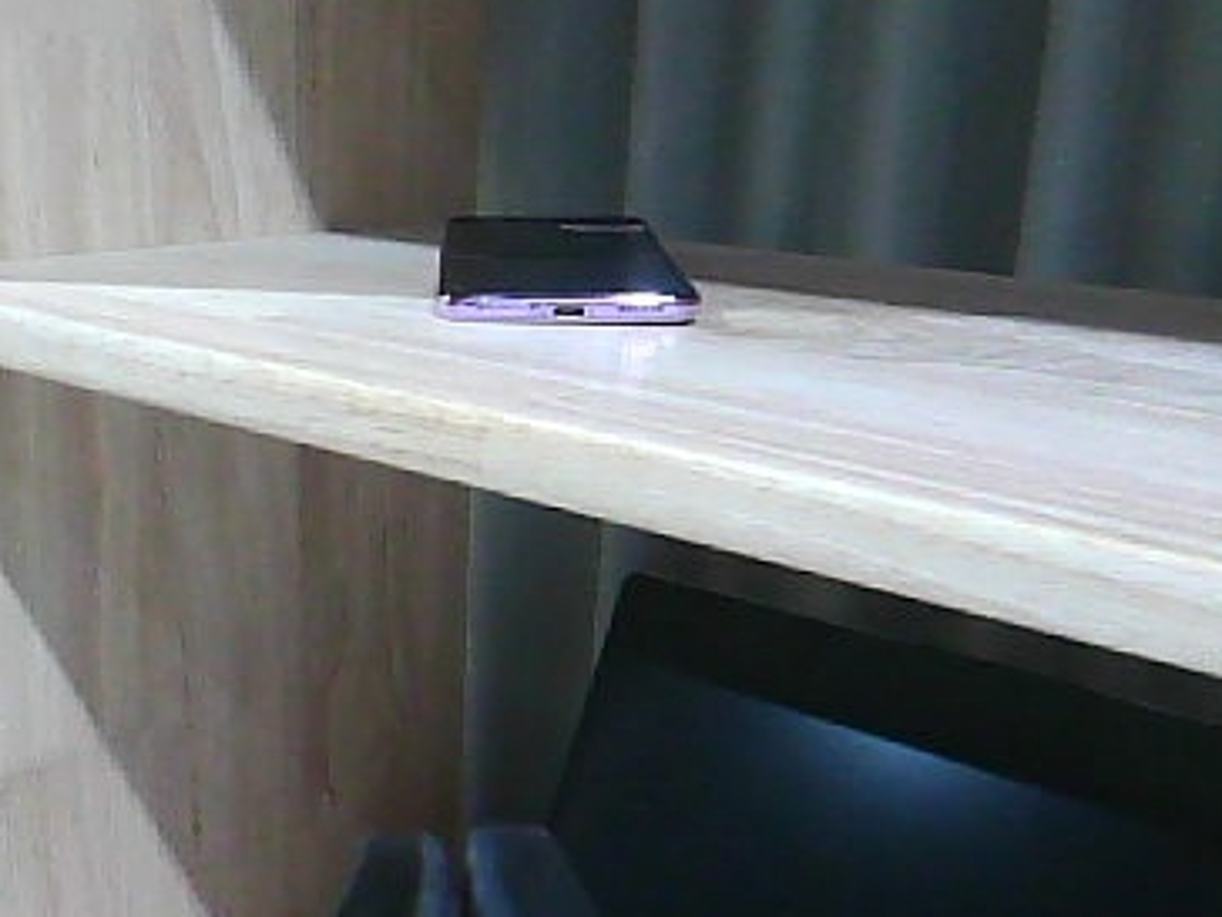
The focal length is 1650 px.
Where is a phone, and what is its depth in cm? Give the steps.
Location: (511, 267)
Opposite edges: (441, 268), (676, 268)
Span in the image = 676 - 441 = 235 px
Physical span ~ 7.3 cm
Depth = focal length * physical span / span in the image = 1650 * 7.3 / 235 = 51.3 cm
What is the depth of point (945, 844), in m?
0.559
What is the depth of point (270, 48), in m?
0.619
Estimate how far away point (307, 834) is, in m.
0.726
